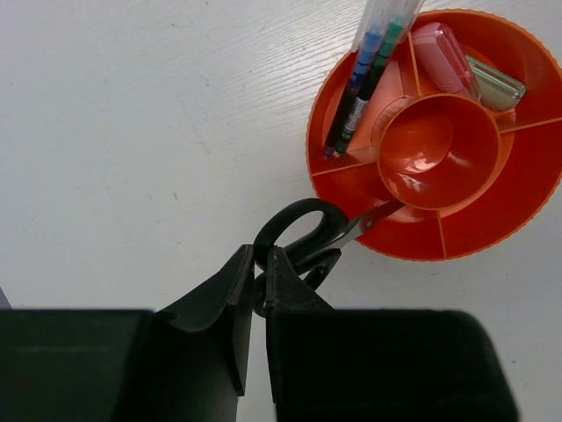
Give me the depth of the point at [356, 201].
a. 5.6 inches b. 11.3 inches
b
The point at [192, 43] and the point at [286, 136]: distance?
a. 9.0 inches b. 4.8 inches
b
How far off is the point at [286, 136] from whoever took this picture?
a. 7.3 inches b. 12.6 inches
b
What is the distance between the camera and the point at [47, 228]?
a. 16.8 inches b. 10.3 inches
a
